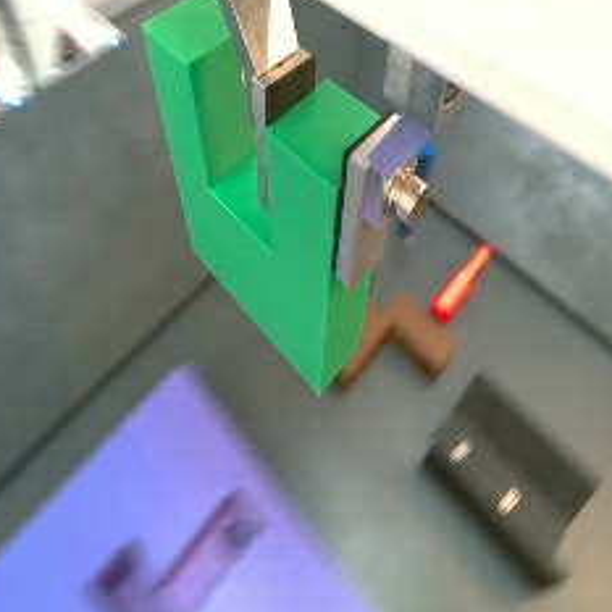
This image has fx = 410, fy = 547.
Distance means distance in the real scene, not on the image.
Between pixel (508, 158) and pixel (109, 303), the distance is 46.0 cm.
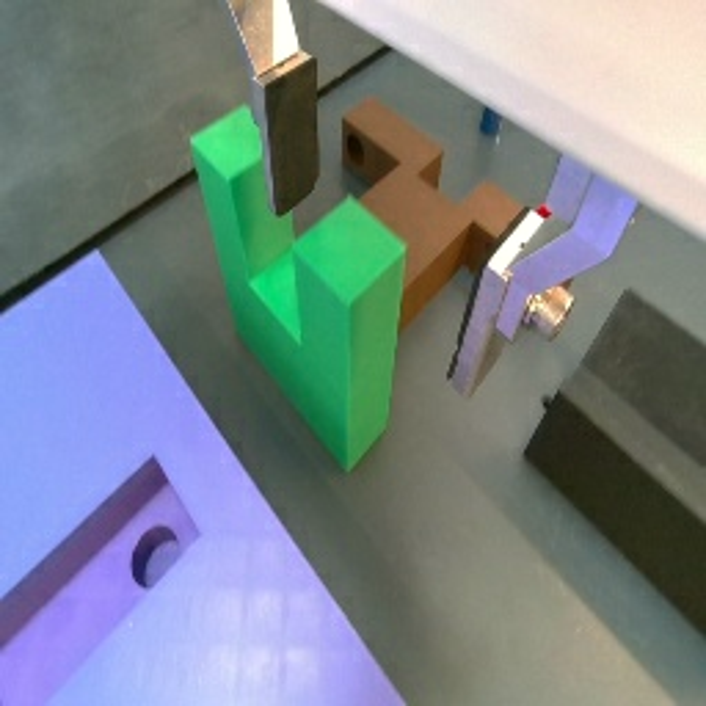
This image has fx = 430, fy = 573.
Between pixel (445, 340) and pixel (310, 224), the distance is 11.7 cm.
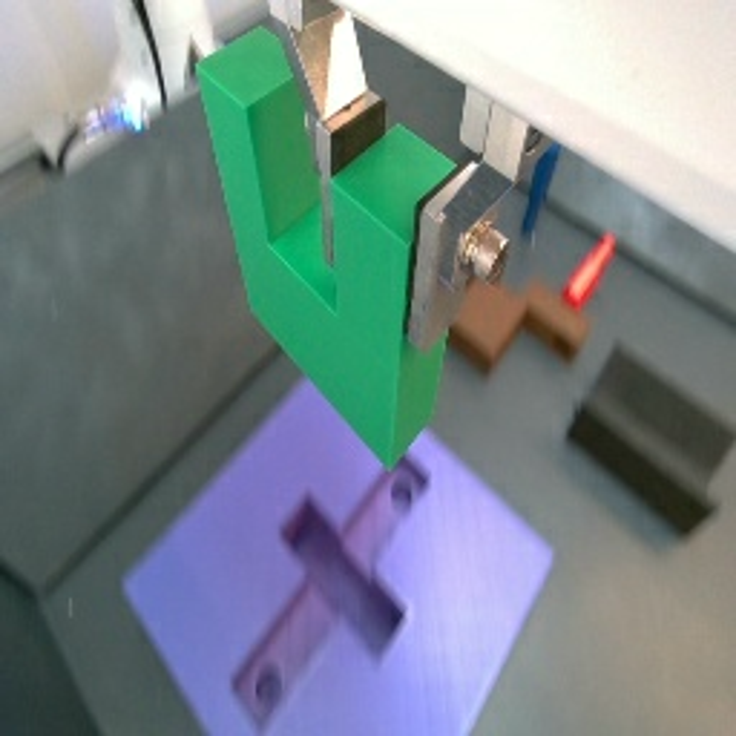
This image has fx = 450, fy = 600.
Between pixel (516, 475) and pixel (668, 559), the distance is 13.6 cm.
